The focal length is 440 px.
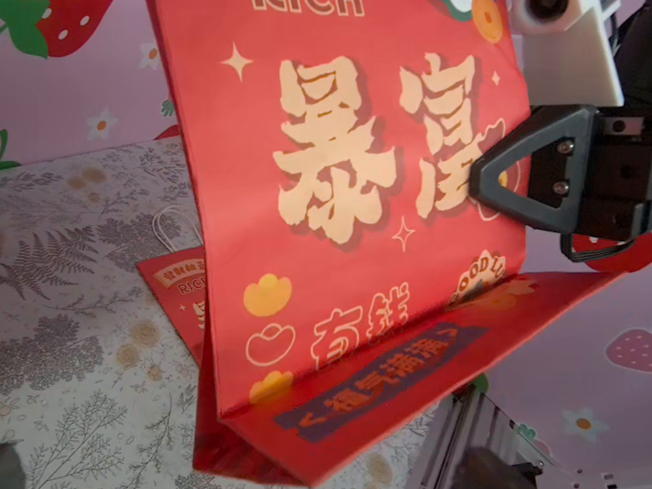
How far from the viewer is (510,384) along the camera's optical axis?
2.643 feet

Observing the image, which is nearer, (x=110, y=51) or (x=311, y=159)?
(x=311, y=159)

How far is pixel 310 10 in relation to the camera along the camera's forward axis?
0.16m

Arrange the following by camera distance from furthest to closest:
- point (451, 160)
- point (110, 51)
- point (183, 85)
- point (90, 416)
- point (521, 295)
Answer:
1. point (110, 51)
2. point (90, 416)
3. point (521, 295)
4. point (451, 160)
5. point (183, 85)

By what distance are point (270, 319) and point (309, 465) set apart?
48mm

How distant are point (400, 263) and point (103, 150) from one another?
70.4 centimetres

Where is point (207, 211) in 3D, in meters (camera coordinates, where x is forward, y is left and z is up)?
(0.135, 0.038, 0.010)

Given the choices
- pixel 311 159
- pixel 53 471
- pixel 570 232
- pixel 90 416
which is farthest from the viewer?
pixel 90 416

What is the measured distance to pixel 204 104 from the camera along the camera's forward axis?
0.434 feet

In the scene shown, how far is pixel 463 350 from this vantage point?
0.18 m

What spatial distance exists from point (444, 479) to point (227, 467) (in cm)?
57.7

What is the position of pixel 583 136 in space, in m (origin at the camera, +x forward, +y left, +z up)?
(0.243, -0.127, 0.052)

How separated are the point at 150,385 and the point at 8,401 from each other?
147mm

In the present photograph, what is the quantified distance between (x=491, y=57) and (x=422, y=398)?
0.16m

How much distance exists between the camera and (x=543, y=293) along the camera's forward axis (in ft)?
0.75

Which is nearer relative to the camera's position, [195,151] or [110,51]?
[195,151]

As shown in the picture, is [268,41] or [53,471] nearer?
[268,41]

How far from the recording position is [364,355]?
0.620 ft

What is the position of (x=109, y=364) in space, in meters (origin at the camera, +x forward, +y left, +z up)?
(0.487, 0.256, -0.132)

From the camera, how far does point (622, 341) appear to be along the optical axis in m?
0.70

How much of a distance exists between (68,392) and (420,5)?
47.5 cm

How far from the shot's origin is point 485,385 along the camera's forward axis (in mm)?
829

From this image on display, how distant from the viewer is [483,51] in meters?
0.22
